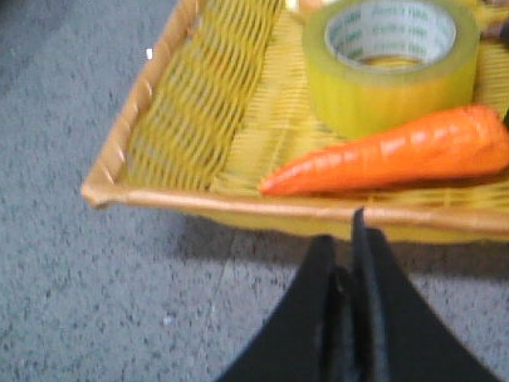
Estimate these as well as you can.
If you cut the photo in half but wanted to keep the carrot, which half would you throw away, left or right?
left
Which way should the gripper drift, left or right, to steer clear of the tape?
left
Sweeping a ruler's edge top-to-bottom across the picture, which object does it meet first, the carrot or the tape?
the tape
